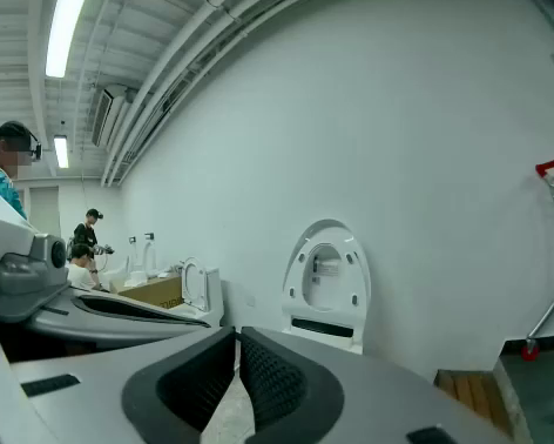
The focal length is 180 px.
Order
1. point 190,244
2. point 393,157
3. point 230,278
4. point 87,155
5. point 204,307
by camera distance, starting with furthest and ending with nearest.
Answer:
point 87,155 → point 190,244 → point 230,278 → point 204,307 → point 393,157

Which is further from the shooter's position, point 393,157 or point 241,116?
point 241,116

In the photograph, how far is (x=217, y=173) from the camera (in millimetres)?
1492

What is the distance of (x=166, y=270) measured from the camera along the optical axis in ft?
5.119

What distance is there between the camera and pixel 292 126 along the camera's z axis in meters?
1.094

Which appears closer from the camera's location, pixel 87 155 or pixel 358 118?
pixel 358 118

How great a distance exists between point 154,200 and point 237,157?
1771mm

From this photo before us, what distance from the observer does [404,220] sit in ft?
2.568

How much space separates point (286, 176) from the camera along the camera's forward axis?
1.127 metres

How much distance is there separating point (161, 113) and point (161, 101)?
25.5 centimetres

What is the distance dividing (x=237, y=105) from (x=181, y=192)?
43.71 inches

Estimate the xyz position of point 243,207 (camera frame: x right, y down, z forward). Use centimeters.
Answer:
(-25.0, -11.4, 133.4)

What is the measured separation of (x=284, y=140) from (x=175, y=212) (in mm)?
1538

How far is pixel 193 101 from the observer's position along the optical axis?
1705mm

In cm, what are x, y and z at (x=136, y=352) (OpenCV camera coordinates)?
(-5.8, 5.6, 4.9)

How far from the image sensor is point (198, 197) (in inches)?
64.86

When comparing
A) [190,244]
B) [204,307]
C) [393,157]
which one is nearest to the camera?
[393,157]

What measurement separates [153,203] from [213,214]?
59.05 inches

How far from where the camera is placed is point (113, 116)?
5.258 ft

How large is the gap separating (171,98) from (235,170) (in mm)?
1527

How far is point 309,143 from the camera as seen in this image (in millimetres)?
1039

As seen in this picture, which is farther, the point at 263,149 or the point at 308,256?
the point at 263,149

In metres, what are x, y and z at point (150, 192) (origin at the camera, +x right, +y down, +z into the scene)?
(-1.932, -0.517, 2.344)
